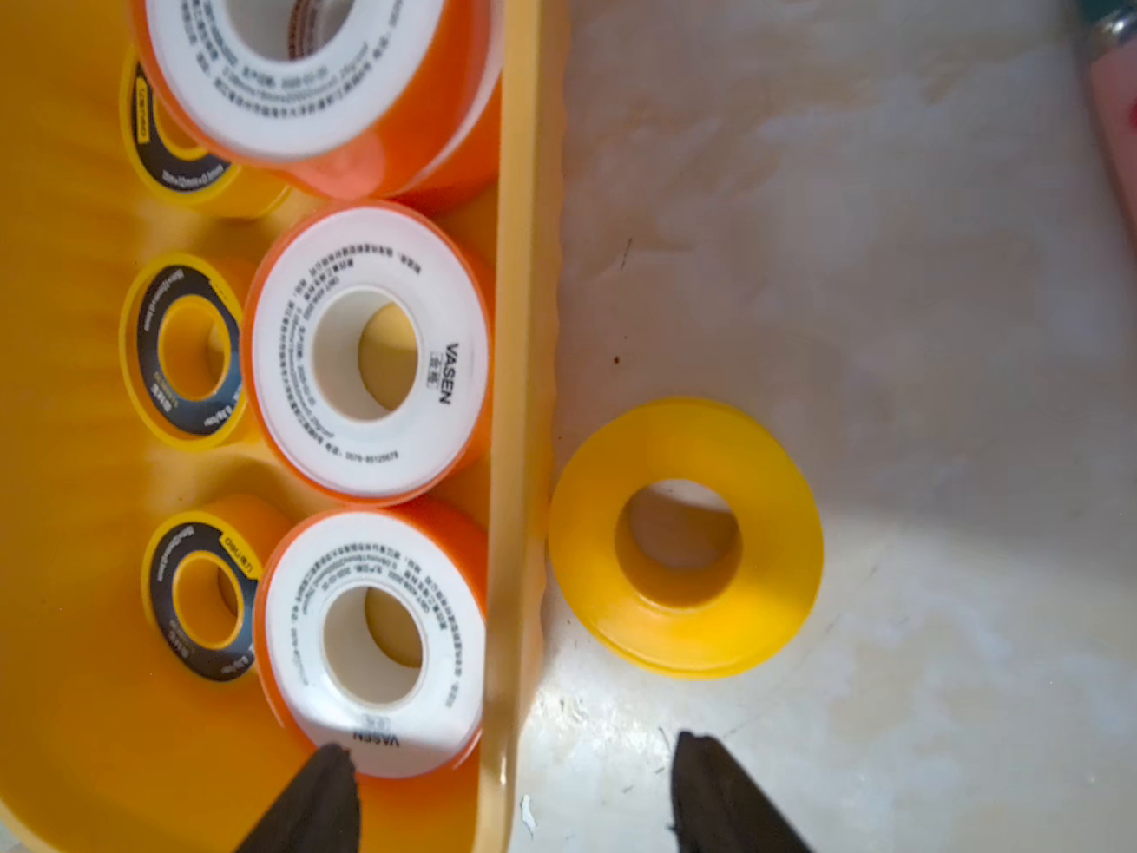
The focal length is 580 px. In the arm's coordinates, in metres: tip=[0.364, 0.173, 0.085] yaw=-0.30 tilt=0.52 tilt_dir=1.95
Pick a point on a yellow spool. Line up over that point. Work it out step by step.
Yellow spool: pixel (706, 623)
Where the gripper would land: (609, 620)
Offset right in the picture ≈ 0.027 m
Offset up in the picture ≈ 0.011 m
Picture right, in the arm's axes = (cos(yaw), sin(yaw)) = (cos(-0.30), sin(-0.30)) = (0.955, -0.296)
Picture up, in the arm's axes = (-sin(yaw), cos(yaw)) = (0.296, 0.955)
Move = offset right × picture right + offset up × picture up = 0.027 × (0.955, -0.296) + 0.011 × (0.296, 0.955) = (0.029, 0.003) m
New position = tip + move = (0.364, 0.173) + (0.029, 0.003) = (0.393, 0.176) m
Distance to move = √(0.029² + 0.003²) = 0.029 m
Lined up to begin with (within 0.02 m)? 0.029 ≥ 0.02, so no
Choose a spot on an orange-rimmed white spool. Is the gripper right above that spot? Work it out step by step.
Orange-rimmed white spool: pixel (347, 117)
Where the gripper would land: (609, 620)
Offset right in the picture ≈ -0.042 m
Offset up in the picture ≈ 0.109 m
Picture right, in the arm's axes = (cos(yaw), sin(yaw)) = (cos(-0.30), sin(-0.30)) = (0.955, -0.296)
Picture up, in the arm's axes = (-sin(yaw), cos(yaw)) = (0.296, 0.955)
Move = offset right × picture right + offset up × picture up = -0.042 × (0.955, -0.296) + 0.109 × (0.296, 0.955) = (-0.008, 0.117) m
New position = tip + move = (0.364, 0.173) + (-0.008, 0.117) = (0.356, 0.290) m
Distance to move = √((-0.008)² + 0.117²) = 0.117 m
Lined up (within 0.02 m)? 0.117 ≥ 0.02, so no
